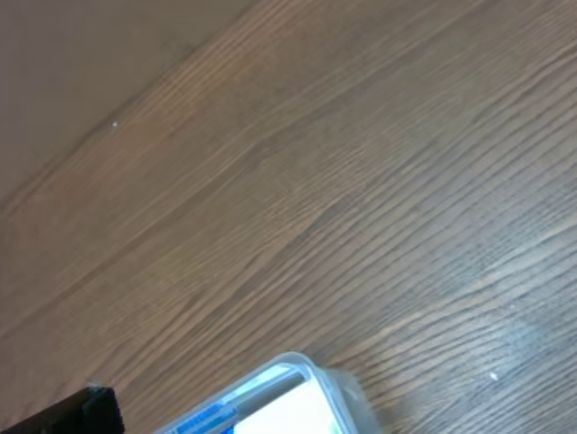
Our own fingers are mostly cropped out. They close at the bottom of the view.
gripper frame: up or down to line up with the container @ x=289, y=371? Down.
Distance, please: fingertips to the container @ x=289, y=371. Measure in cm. Around 30.1 cm.
